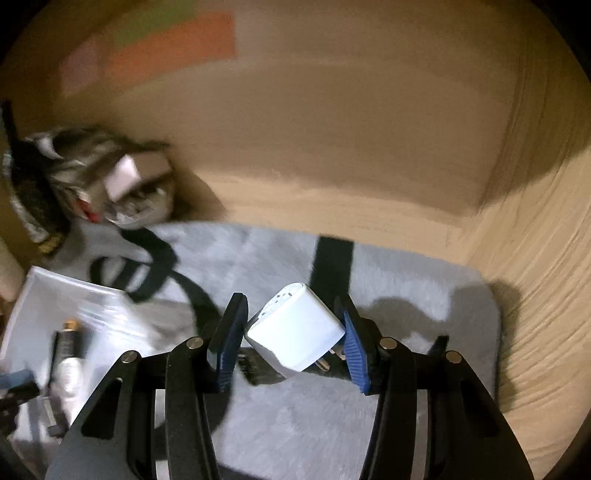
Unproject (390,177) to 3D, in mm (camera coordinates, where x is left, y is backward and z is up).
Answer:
(-124, -250, 83)

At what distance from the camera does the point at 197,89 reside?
21.6 centimetres

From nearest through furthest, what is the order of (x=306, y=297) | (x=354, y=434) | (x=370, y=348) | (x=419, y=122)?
(x=370, y=348), (x=306, y=297), (x=354, y=434), (x=419, y=122)

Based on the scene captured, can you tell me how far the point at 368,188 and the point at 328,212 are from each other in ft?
0.22

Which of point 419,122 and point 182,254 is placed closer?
point 419,122

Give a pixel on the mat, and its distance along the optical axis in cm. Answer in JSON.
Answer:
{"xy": [406, 295], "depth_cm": 20.2}

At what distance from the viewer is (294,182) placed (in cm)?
28.8

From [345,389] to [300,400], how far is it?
3.7cm

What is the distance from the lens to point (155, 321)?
18.9 centimetres

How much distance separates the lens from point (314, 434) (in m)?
0.13

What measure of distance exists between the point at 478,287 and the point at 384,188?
168mm

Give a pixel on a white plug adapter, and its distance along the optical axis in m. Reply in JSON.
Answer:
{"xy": [295, 328], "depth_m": 0.097}

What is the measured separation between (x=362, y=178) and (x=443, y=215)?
129mm

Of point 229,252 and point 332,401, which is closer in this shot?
point 332,401

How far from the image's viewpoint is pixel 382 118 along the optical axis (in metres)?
0.20

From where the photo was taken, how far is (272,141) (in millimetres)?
255

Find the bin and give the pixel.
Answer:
(55,295)

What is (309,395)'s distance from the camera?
0.15 meters

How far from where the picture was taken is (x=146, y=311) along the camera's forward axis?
0.20m

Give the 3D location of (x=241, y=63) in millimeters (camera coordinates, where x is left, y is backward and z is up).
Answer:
(54, -189, 201)
